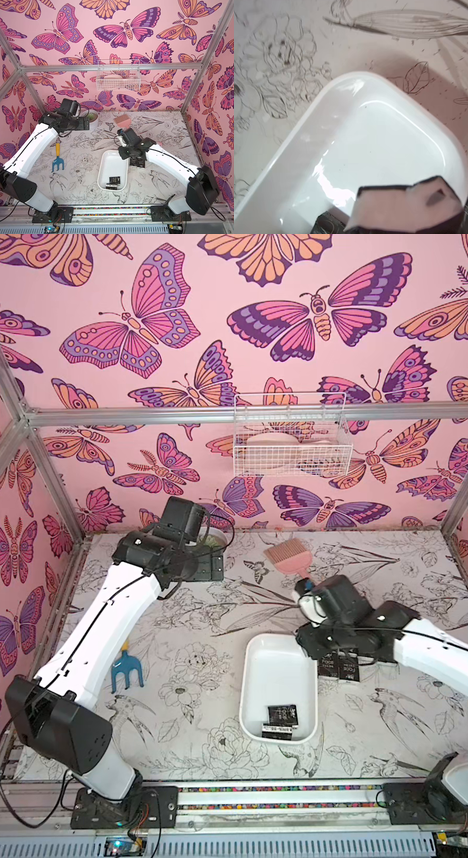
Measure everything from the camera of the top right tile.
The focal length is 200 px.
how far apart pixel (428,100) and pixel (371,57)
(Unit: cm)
9.2
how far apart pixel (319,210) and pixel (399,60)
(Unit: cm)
20.1
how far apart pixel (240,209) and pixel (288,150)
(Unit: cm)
6.7
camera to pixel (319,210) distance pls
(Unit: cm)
27.4
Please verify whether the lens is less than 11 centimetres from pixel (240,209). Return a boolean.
False
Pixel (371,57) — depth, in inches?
10.4
